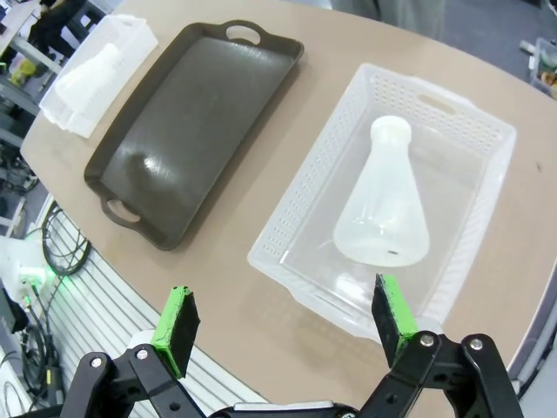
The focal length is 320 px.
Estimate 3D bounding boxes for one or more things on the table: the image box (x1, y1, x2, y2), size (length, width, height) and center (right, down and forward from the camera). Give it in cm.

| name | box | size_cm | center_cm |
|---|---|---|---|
| brown serving tray | [84, 20, 304, 250] | [42.2, 27.1, 2.1] | [-16.4, -16.9, 50.9] |

